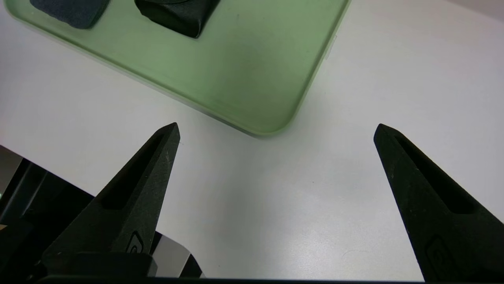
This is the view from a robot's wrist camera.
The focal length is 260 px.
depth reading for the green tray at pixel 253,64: 28.7 cm
